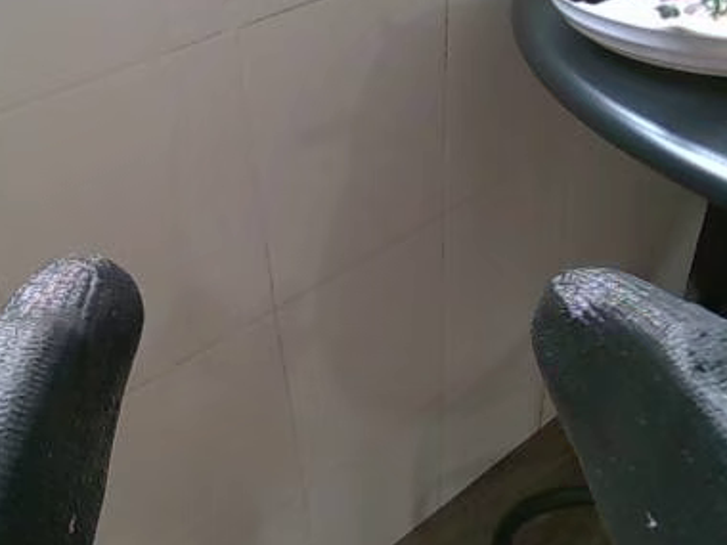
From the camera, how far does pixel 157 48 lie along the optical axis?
1.459 ft

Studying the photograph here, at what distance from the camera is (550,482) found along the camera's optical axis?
1011 mm

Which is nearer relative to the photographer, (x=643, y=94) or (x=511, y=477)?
(x=643, y=94)

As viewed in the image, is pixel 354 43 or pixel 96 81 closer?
pixel 96 81

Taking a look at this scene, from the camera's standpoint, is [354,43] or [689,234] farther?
[689,234]

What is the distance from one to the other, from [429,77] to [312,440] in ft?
1.201

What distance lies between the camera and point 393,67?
58.6cm

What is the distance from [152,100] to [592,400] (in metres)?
0.415

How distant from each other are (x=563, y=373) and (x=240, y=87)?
434 millimetres

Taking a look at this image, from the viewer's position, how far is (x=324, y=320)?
685mm

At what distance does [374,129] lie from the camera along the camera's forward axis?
0.605 m

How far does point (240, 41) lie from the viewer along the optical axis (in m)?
0.482

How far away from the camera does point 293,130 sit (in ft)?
1.803

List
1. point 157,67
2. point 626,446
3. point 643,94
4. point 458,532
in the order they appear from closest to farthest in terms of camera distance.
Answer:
point 626,446 < point 643,94 < point 157,67 < point 458,532

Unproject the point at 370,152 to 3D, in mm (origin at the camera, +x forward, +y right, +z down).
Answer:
(614, 5, -95)

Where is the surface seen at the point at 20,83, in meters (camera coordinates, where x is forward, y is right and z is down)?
(0.398, -0.184, -0.101)

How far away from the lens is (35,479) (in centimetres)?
6.6

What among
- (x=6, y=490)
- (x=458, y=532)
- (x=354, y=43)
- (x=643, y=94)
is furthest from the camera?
(x=458, y=532)

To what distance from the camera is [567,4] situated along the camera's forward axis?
1.329 feet

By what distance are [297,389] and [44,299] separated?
2.092 ft

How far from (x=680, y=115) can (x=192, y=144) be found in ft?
0.935

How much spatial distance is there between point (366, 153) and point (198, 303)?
175 millimetres

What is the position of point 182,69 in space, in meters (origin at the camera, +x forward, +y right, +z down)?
(0.463, -0.110, -0.124)
